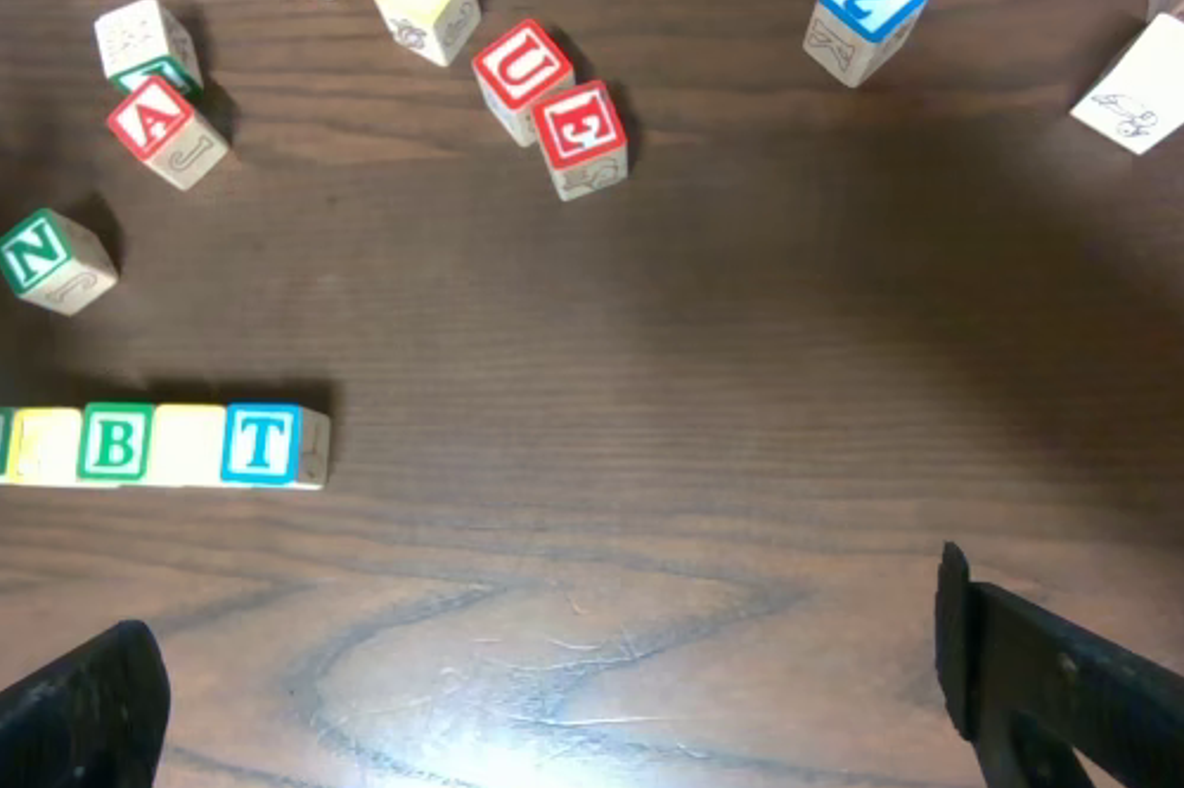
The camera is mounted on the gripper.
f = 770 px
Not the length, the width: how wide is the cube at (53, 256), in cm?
About 3.9 cm.
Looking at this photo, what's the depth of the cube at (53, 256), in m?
Its depth is about 0.312 m.
